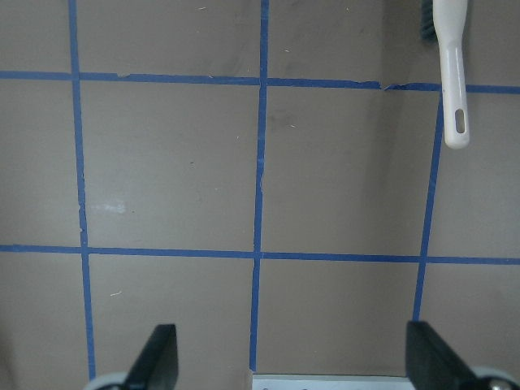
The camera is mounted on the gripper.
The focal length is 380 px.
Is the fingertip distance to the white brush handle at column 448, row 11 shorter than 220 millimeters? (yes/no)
no
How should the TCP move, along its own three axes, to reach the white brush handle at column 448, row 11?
right 197 millimeters / up 237 millimeters / forward 292 millimeters
